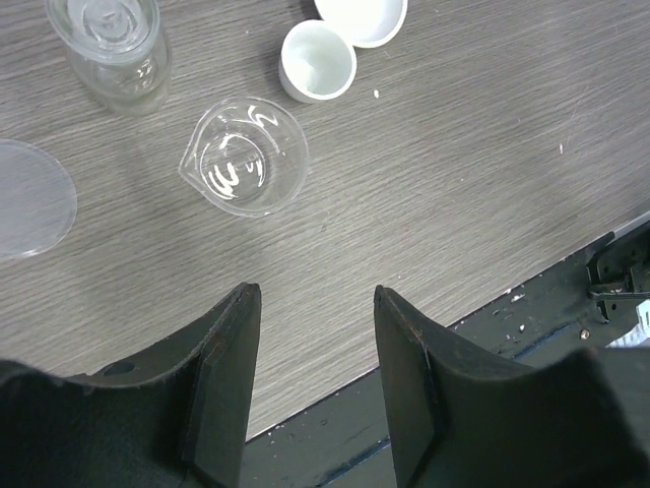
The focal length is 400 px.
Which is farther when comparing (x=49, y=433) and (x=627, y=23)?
(x=627, y=23)

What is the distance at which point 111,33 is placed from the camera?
0.497ft

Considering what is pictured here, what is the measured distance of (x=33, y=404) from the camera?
0.122 feet

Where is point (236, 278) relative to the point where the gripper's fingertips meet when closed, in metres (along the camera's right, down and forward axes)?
(-0.055, 0.003, 0.112)

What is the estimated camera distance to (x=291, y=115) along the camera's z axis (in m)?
0.264

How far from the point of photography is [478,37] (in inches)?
12.20

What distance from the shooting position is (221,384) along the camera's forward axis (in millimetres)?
91

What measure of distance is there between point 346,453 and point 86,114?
11.35 inches

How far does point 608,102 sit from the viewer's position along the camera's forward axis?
0.366 meters

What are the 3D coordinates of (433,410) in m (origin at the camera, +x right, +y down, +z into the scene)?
(0.020, 0.030, 0.073)

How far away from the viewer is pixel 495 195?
0.329 meters

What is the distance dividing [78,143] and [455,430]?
0.243m

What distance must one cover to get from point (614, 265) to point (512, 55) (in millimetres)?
220

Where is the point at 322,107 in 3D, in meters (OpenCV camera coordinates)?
(-0.002, -0.094, 0.271)

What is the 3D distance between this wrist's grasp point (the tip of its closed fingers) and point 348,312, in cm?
14.7

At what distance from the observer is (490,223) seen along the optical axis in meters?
0.330

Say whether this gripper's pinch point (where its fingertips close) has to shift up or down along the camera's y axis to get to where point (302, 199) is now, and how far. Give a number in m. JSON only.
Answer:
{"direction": "up", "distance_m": 0.050}

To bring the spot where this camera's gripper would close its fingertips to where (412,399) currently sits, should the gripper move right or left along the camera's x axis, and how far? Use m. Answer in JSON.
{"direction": "right", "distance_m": 0.023}

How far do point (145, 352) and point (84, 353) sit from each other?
18.5cm

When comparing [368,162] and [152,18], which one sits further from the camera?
[368,162]

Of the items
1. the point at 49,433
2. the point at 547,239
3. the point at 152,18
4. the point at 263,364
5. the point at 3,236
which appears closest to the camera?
the point at 49,433

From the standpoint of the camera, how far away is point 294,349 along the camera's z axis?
280 millimetres

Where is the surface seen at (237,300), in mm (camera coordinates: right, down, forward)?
(-27, 17, 123)

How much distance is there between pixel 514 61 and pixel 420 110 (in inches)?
3.95

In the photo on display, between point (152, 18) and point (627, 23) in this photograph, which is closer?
point (152, 18)

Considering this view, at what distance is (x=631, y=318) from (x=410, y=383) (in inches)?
16.87

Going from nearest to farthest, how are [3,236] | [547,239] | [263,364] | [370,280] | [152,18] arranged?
[152,18], [3,236], [263,364], [370,280], [547,239]
